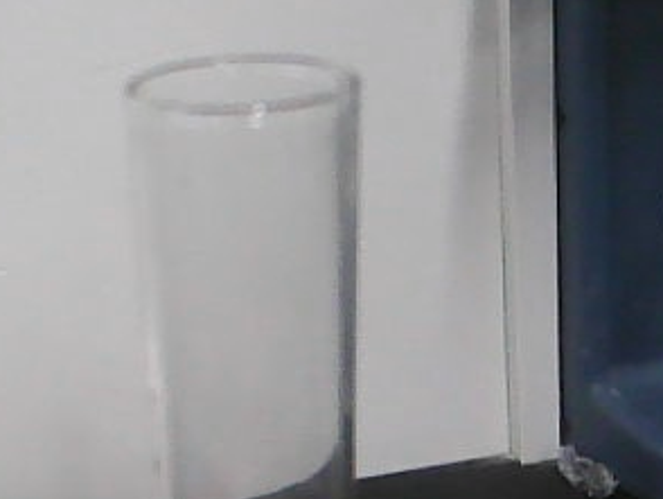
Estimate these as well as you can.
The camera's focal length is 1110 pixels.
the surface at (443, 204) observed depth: 59 centimetres.
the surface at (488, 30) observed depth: 57 centimetres.
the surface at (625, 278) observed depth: 59 centimetres.
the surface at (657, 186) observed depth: 57 centimetres.
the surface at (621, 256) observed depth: 58 centimetres.
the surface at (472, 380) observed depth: 62 centimetres.
